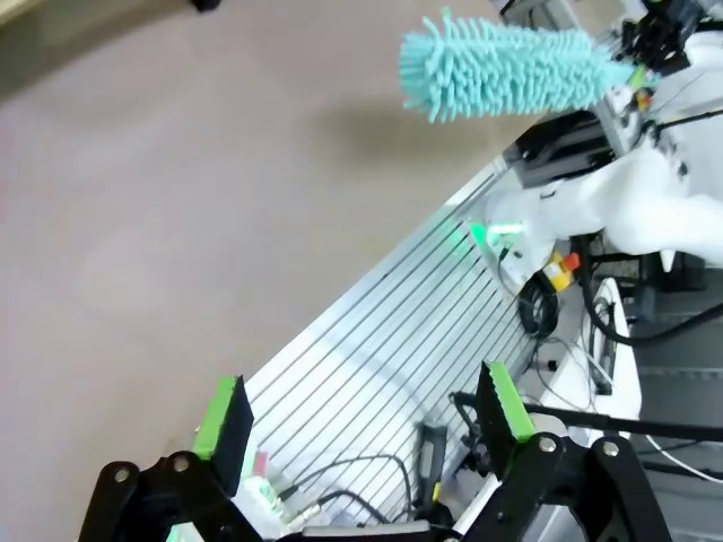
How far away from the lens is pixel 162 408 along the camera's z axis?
381mm

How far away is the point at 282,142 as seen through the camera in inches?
18.59

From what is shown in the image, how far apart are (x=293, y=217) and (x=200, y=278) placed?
0.433ft

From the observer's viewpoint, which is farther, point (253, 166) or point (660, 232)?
point (660, 232)

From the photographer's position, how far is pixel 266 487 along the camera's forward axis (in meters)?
0.536

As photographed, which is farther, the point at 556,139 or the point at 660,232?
the point at 556,139

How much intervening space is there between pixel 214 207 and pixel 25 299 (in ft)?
0.753

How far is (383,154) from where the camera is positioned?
55.5 cm

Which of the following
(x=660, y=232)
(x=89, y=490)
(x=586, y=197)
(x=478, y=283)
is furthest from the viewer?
(x=478, y=283)

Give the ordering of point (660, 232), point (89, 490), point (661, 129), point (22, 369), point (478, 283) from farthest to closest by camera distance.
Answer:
point (661, 129)
point (478, 283)
point (660, 232)
point (89, 490)
point (22, 369)

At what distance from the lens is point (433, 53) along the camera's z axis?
35.3 centimetres

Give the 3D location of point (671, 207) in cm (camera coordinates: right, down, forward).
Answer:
(51.6, -11.6, 54.0)

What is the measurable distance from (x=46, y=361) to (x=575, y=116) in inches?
86.77

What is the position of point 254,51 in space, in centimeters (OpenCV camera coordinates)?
(-13.5, -28.4, 45.1)

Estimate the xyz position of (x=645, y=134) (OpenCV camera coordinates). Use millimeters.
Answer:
(1518, -760, 1732)

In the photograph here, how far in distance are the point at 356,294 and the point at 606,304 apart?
78.7 centimetres

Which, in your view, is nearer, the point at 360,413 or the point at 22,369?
the point at 22,369

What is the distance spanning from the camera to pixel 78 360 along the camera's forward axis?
33.6 cm

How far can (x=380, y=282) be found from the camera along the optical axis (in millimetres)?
713

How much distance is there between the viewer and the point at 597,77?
0.399m

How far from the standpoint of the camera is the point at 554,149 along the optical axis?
1886mm

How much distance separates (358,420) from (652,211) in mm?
609

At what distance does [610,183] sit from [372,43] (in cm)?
49.0
